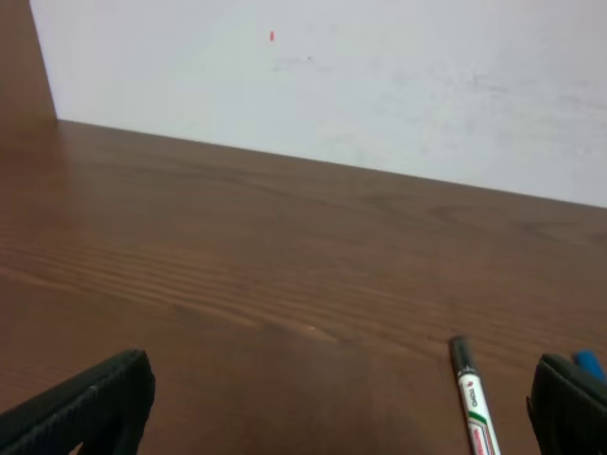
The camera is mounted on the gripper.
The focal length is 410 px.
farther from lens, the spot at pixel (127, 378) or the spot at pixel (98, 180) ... The spot at pixel (98, 180).
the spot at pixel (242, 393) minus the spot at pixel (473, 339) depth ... -2.0 in.
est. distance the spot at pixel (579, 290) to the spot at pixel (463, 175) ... 9.8 in.
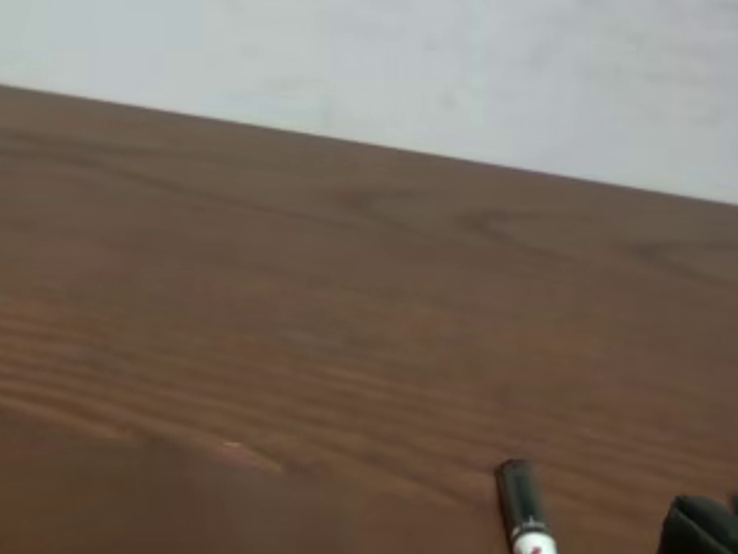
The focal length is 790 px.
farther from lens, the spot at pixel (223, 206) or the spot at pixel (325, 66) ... The spot at pixel (325, 66).
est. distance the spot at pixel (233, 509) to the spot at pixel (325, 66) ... 15.6 in.
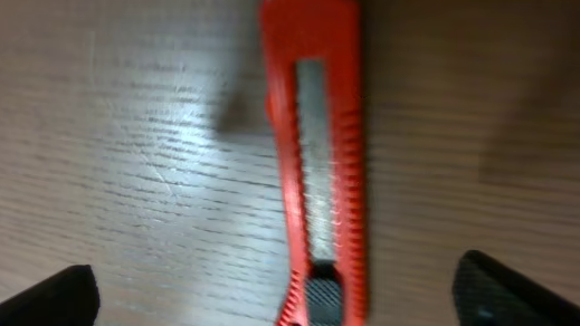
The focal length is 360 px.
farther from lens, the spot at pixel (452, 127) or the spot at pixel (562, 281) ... The spot at pixel (562, 281).
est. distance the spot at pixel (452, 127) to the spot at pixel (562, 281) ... 2.7 in.
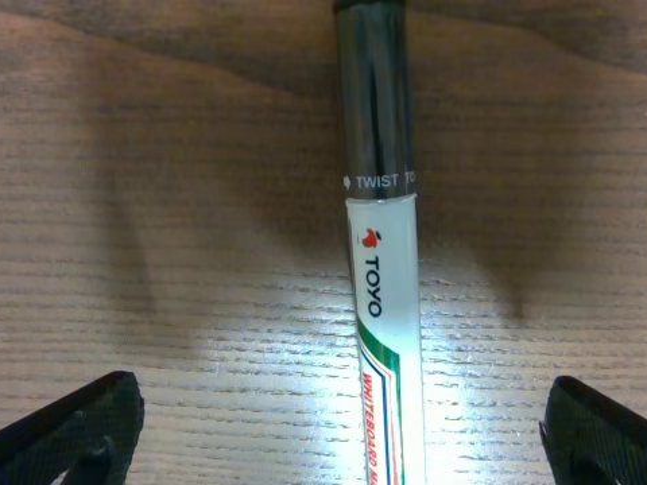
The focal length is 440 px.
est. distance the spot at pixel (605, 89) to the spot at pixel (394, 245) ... 2.3 in.
